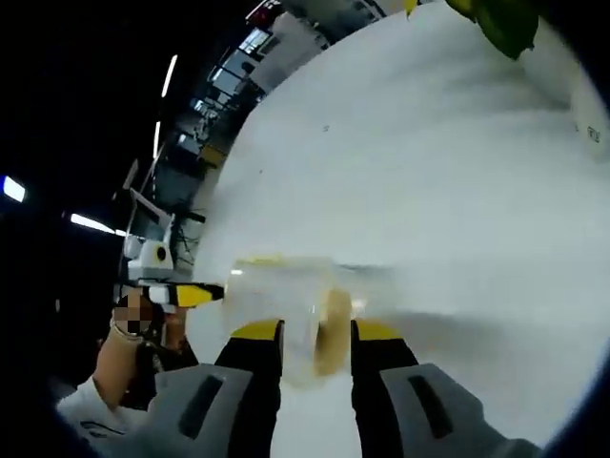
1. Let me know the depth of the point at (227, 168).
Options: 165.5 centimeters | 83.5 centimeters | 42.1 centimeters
83.5 centimeters
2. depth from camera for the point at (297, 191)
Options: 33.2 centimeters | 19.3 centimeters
33.2 centimeters
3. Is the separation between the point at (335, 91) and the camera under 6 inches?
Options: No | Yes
No
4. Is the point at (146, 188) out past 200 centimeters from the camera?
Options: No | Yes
Yes
